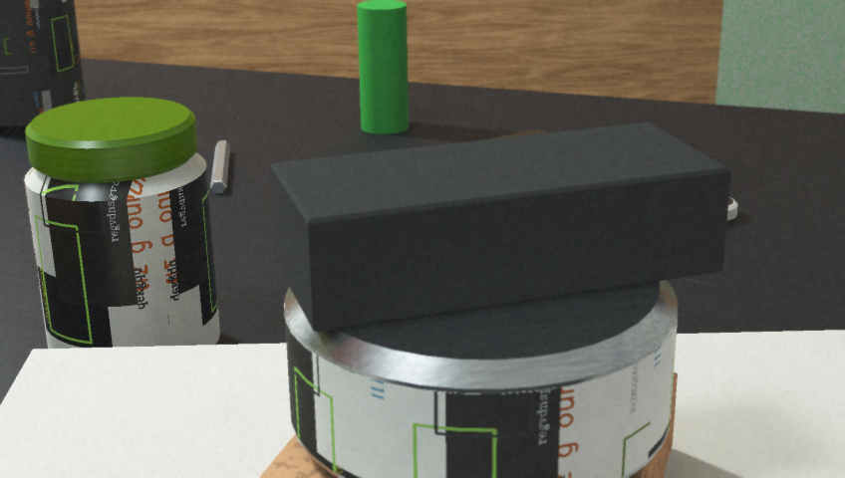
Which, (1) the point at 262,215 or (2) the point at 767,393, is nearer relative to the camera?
(2) the point at 767,393

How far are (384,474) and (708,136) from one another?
526 mm

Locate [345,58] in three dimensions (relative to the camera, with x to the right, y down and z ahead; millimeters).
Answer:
(-194, -455, 3106)

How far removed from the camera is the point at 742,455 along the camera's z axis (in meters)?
0.305

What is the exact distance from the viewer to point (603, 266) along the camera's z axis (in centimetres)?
25.8

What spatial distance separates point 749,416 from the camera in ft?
1.058

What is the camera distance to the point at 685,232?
0.857 feet

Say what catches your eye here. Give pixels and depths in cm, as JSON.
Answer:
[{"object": "jar", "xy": [122, 225], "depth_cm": 42.5}, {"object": "cylinder", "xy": [383, 66], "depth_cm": 72.4}]

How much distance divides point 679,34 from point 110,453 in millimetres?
2996

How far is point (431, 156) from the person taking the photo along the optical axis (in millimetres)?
268

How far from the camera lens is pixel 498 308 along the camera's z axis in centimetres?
25.3

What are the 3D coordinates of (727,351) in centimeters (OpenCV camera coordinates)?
(8.8, 3.2, 35.7)

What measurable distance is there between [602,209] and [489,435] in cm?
5.3

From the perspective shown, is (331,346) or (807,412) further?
(807,412)

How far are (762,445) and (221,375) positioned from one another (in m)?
0.147

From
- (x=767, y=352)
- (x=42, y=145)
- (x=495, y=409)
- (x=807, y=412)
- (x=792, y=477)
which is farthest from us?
(x=42, y=145)

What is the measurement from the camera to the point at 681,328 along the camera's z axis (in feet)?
1.615

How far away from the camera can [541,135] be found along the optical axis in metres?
0.282
